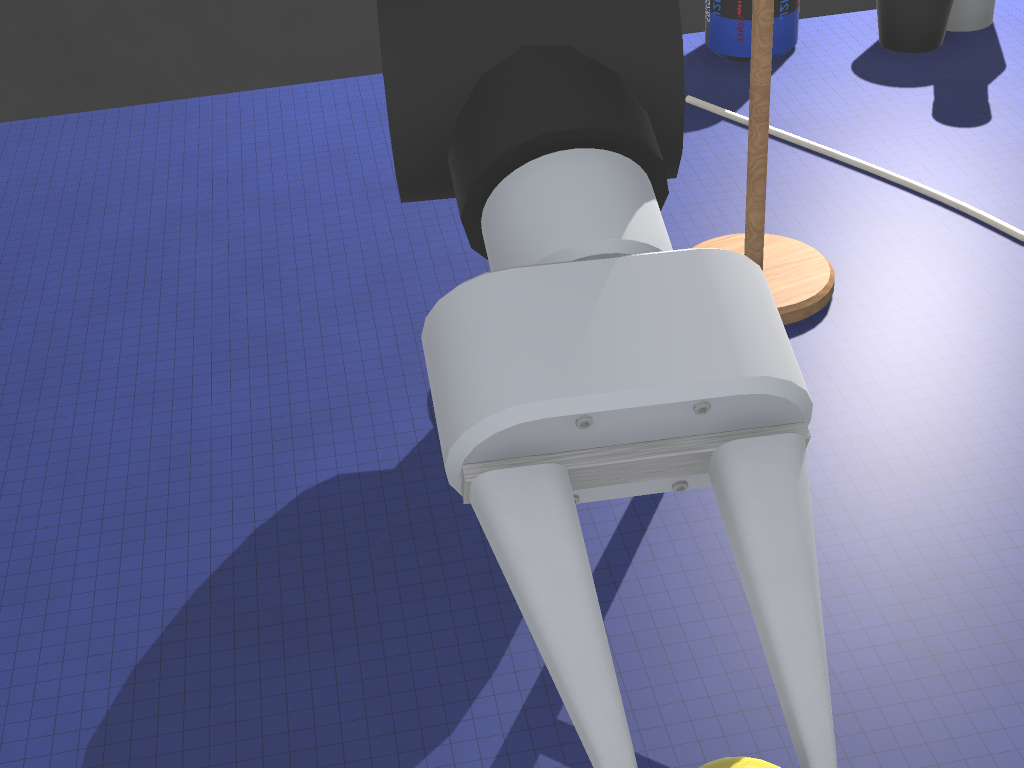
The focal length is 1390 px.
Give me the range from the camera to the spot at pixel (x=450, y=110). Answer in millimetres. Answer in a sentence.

The spot at pixel (x=450, y=110) lies at roughly 462mm from the camera.

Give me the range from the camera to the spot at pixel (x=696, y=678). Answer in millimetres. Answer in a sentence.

The spot at pixel (x=696, y=678) lies at roughly 623mm from the camera.

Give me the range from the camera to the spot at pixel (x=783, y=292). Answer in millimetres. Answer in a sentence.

The spot at pixel (x=783, y=292) lies at roughly 862mm from the camera.

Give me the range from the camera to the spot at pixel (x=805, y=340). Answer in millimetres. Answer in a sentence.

The spot at pixel (x=805, y=340) lies at roughly 841mm from the camera.

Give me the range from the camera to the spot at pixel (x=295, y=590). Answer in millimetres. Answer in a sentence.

The spot at pixel (x=295, y=590) lies at roughly 688mm from the camera.

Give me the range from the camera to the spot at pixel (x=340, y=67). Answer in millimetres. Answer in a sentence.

The spot at pixel (x=340, y=67) lies at roughly 1582mm from the camera.

